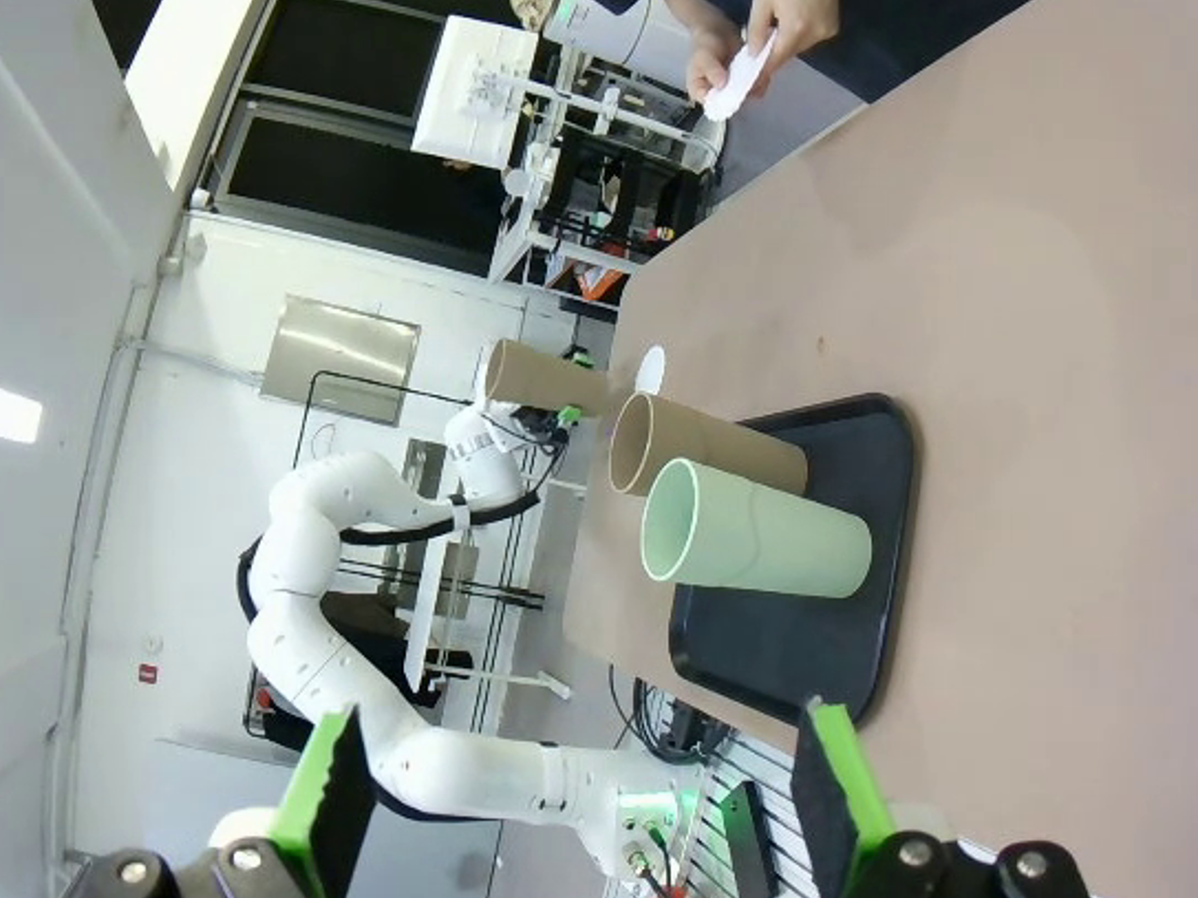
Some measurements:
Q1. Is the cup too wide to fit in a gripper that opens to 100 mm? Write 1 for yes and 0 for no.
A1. 0

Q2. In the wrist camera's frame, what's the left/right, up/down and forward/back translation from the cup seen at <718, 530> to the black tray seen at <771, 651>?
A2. right by 86 mm, down by 114 mm, forward by 155 mm

